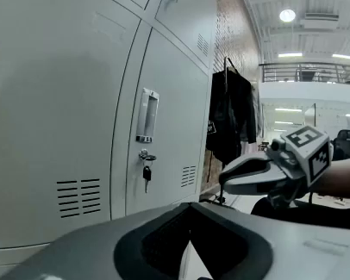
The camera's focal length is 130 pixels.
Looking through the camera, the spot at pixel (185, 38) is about 12 inches away.
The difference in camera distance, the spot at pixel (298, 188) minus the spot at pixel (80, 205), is -2 inches.
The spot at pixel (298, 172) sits 5 inches from the camera.
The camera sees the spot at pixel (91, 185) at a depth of 8 inches.
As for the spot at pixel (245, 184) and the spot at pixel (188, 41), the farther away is the spot at pixel (188, 41).
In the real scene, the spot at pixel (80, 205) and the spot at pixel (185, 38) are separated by 18 inches, point to point.
